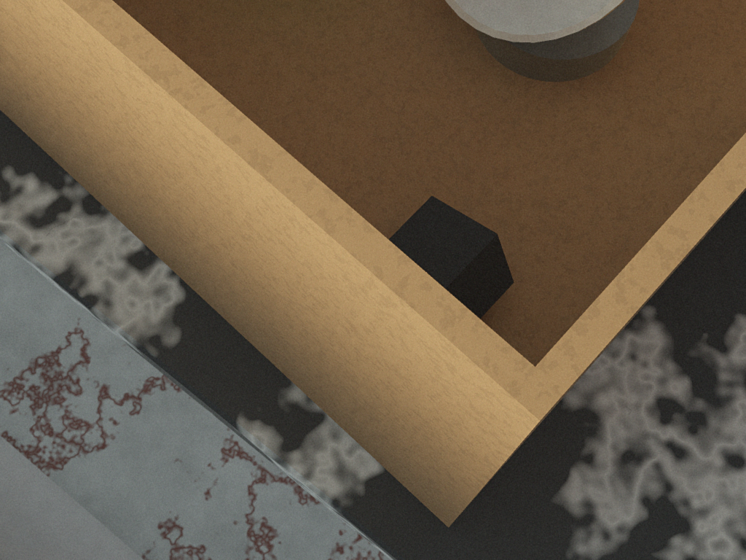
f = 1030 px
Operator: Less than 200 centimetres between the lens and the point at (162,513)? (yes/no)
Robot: Yes
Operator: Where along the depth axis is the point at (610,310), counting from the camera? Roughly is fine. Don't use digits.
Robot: Nineteen centimetres
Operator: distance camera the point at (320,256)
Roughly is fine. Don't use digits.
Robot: Twenty-two centimetres
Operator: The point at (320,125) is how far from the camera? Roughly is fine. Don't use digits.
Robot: Forty-five centimetres
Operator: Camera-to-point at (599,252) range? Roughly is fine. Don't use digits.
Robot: Forty-three centimetres
